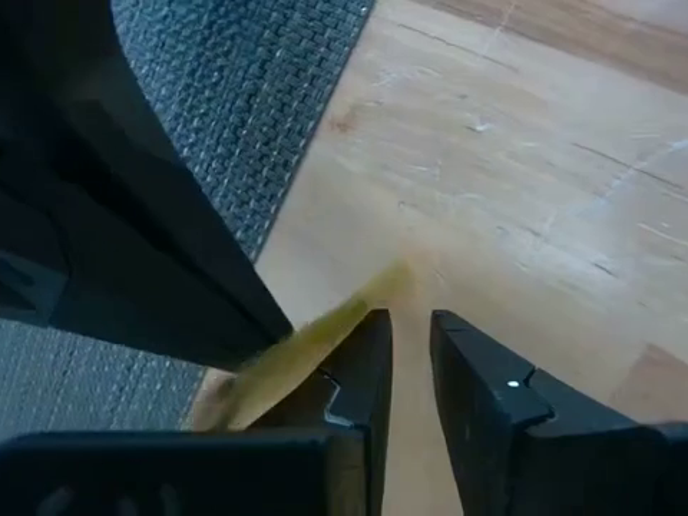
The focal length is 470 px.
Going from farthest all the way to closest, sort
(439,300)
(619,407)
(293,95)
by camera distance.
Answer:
(293,95), (439,300), (619,407)

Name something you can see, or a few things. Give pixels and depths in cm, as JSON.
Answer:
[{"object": "sachet", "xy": [300, 351], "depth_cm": 13.6}]

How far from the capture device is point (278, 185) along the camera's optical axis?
138 millimetres

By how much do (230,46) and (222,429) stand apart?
0.122 metres

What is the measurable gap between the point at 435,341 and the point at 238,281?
4.3 cm

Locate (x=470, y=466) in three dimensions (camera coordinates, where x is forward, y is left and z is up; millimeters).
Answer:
(79, -22, -36)

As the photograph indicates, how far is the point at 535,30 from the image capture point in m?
0.097

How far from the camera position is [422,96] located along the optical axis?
11.2 cm

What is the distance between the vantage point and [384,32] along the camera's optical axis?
11.8 cm

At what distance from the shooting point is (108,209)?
82 mm

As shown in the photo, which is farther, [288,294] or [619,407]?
[288,294]

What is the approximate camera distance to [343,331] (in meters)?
0.127

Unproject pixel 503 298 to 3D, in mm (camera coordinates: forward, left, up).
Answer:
(103, -36, -9)

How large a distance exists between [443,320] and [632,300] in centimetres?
3.7

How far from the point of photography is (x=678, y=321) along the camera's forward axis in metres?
0.085

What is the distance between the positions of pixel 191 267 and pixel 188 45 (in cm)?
10.6

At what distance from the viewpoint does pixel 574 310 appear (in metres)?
0.095

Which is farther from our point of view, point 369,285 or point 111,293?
point 369,285
